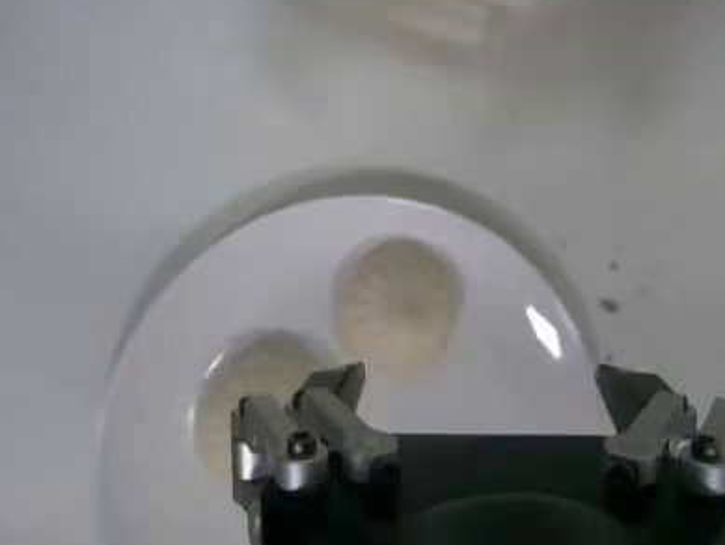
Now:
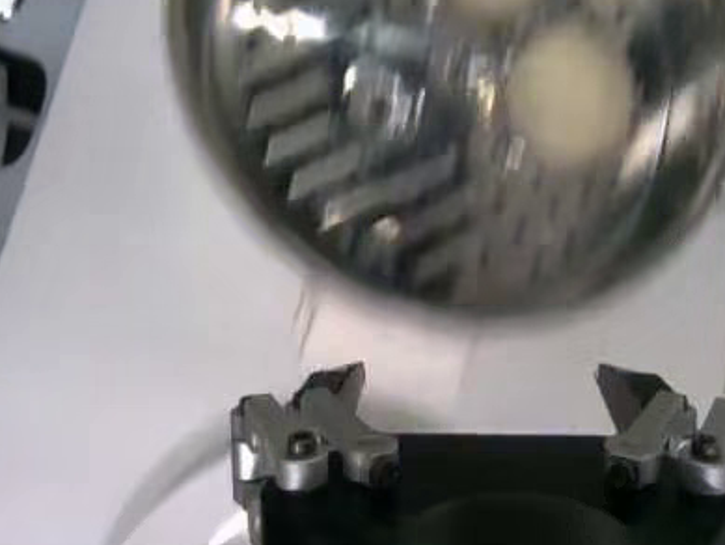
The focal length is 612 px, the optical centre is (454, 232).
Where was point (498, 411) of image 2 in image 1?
[561, 182]
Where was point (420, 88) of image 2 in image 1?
out of view
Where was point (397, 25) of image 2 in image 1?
out of view
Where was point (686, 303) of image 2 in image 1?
out of view
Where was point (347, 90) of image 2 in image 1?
out of view
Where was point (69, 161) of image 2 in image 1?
out of view
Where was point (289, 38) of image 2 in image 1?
out of view
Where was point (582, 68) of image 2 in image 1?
out of view
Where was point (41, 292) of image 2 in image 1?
[23, 55]
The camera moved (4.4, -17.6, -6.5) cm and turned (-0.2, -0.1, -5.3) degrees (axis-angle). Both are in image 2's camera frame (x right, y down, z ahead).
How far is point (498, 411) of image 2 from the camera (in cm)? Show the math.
Match in image 1: (561, 182)
Lens distortion: small
With the camera's turn undone = (561, 182) rotated by (0.2, 0.1, 5.3) degrees = (566, 190)
Parallax in y = 190 - 411 = -221 px
Pixels from centre = 190 - 232 = -42 px
Depth = (focal length * move down - pixels from centre * move ahead) / parallax = (612 * (-17.6) - (-42) * (-6.5)) / (-221) = (-10771.2 - 273) / (-221) = -11044.2 / (-221) = 50.0 cm
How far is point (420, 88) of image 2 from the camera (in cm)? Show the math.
Match in image 1: out of view, so can't triangulate
Depth by eye ≈ 35.7 cm
